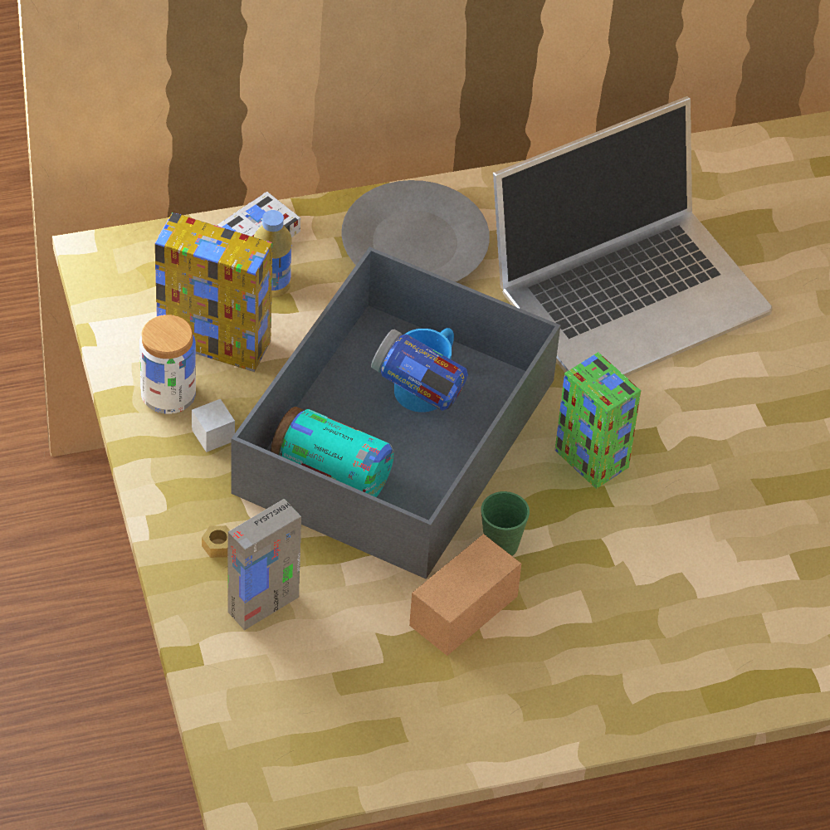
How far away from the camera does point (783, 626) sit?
4204 mm

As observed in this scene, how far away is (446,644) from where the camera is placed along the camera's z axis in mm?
4129

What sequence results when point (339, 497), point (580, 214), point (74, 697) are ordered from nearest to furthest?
point (339, 497) → point (580, 214) → point (74, 697)

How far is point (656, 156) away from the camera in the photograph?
179.77 inches

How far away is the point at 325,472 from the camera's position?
4.257 meters

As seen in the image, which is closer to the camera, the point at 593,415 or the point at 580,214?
the point at 593,415

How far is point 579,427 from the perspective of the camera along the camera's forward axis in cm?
428.8

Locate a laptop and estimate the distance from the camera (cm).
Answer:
[619,246], 461.4 cm

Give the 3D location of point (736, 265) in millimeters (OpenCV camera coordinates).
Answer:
(471, -219, 4601)

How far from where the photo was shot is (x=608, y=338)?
449.9cm

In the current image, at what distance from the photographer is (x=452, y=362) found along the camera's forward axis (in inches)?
168.79

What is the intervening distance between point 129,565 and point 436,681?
1.020m

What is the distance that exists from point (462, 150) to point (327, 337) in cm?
55.8

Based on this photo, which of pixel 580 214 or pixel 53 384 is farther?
pixel 53 384

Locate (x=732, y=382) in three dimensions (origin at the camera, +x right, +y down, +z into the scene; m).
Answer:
(0.452, -0.047, 4.473)

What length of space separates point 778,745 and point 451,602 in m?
0.939

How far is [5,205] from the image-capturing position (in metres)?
5.497

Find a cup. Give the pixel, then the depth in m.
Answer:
(505, 519), 4.262 m

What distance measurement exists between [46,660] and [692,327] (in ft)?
3.797
